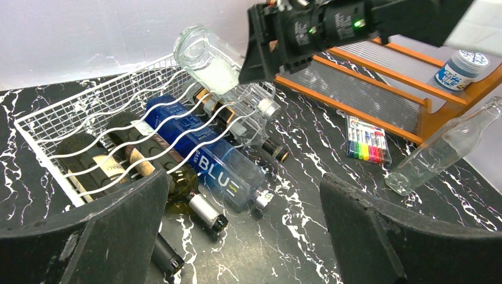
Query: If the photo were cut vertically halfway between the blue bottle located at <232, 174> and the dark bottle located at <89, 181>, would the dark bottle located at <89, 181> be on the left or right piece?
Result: left
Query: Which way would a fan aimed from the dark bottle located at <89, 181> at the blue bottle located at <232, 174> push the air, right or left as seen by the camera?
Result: right
